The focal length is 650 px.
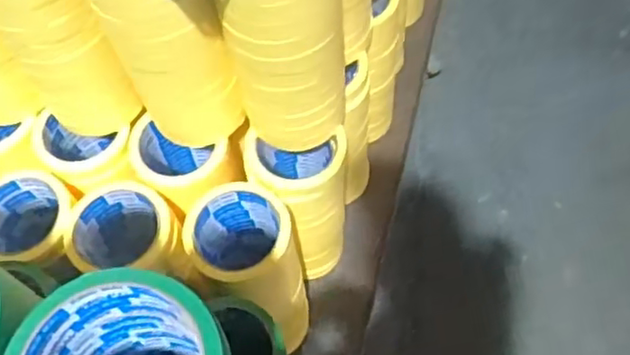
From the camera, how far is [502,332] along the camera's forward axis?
1.533m

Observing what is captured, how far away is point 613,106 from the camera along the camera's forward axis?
159.6 cm

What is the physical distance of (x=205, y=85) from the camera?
57.8 cm

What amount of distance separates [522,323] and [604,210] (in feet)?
1.113

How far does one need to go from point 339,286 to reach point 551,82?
3.755 ft

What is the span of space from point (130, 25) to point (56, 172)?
20.1 cm

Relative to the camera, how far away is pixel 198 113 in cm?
61.9

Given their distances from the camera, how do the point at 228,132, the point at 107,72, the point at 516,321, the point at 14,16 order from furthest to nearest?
the point at 516,321, the point at 228,132, the point at 107,72, the point at 14,16

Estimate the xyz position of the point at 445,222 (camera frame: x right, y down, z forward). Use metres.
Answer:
(0.313, 0.108, 1.560)

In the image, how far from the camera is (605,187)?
1571 mm

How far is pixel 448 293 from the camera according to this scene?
1523 millimetres

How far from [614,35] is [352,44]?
4.027 feet

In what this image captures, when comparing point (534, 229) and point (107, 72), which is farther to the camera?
point (534, 229)

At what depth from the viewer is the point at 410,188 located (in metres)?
1.584

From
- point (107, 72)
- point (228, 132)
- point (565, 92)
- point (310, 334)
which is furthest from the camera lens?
point (565, 92)

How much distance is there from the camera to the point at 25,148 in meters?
0.641

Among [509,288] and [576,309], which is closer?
[509,288]

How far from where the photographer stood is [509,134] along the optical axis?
5.268 ft

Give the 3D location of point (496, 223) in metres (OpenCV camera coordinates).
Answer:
(0.449, 0.116, 1.613)

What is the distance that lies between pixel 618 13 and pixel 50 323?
167.3 centimetres

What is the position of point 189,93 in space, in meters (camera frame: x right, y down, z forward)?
(-0.114, -0.076, 0.592)

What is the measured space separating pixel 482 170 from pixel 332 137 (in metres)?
1.120
